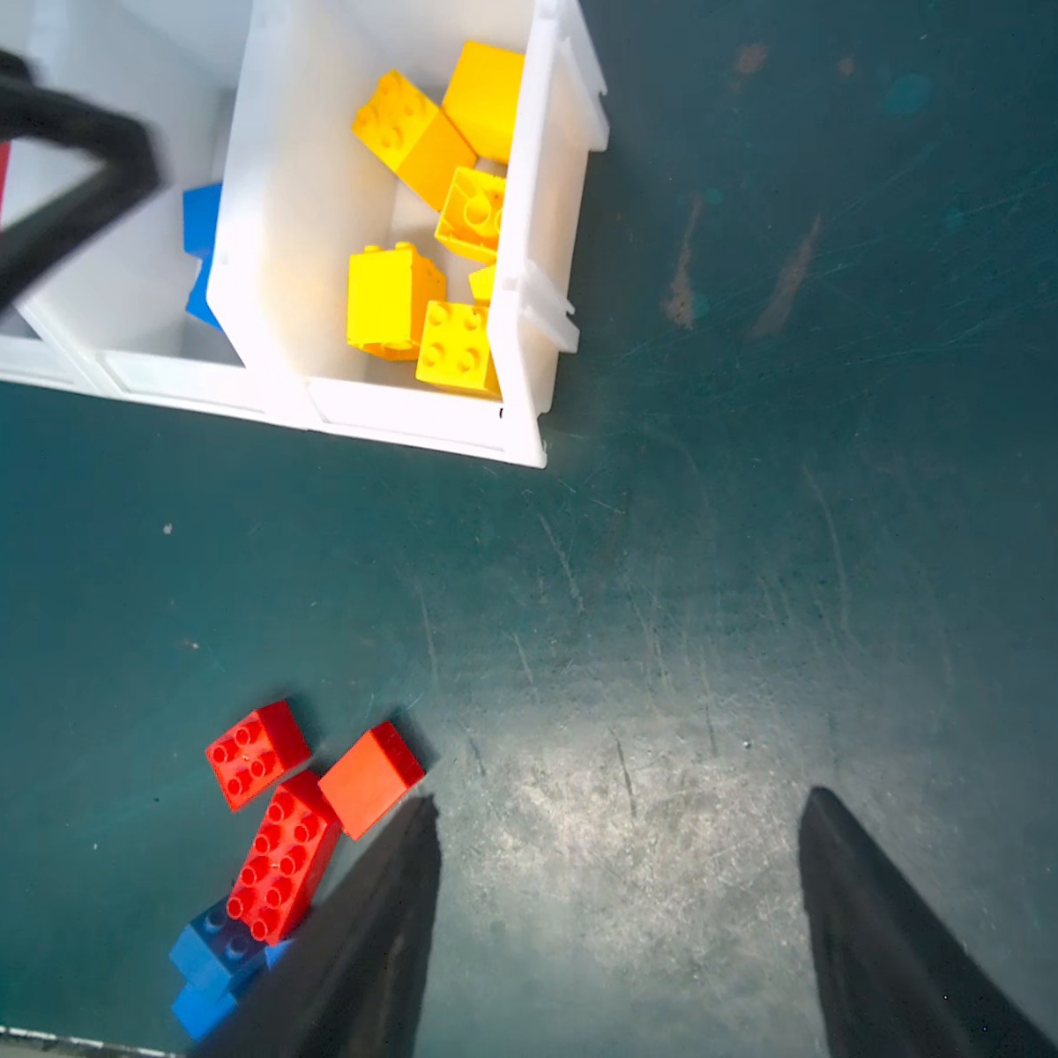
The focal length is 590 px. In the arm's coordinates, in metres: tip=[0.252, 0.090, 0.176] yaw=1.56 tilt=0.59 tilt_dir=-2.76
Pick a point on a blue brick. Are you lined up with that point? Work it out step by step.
Blue brick: at (217, 953)
Where the gripper would land: (696, 669)
Gap right in the image: about -0.219 m
Gap up in the image: about -0.129 m
Image right, in the arm's axes = (cos(yaw), sin(yaw)) = (cos(1.56), sin(1.56)) = (0.011, 1.000)
Image up, in the arm's axes = (-sin(yaw), cos(yaw)) = (-1.000, 0.011)
Move = gap right * image right + gap up * image up = -0.219 * (0.011, 1.000) + (-0.129) * (-1.000, 0.011) = (0.127, -0.220) m
Target = tip + move = (0.252, 0.090) + (0.127, -0.220) = (0.379, -0.130) m
Length of the move = sqrt(0.127^2 + (-0.220)^2) = 0.254 m
Lined up (within 0.02 m)? 0.254 >= 0.02, so no
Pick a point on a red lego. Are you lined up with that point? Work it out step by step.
Red lego: at (258, 751)
Where the gripper would land: (696, 669)
Gap right in the image: about -0.212 m
Gap up in the image: about -0.046 m
Image right, in the arm's axes = (cos(yaw), sin(yaw)) = (cos(1.56), sin(1.56)) = (0.011, 1.000)
Image up, in the arm's axes = (-sin(yaw), cos(yaw)) = (-1.000, 0.011)
Move = gap right * image right + gap up * image up = -0.212 * (0.011, 1.000) + (-0.046) * (-1.000, 0.011) = (0.044, -0.213) m
Target = tip + move = (0.252, 0.090) + (0.044, -0.213) = (0.296, -0.123) m
Length of the move = sqrt(0.044^2 + (-0.213)^2) = 0.217 m
Lined up (within 0.02 m)? 0.217 >= 0.02, so no
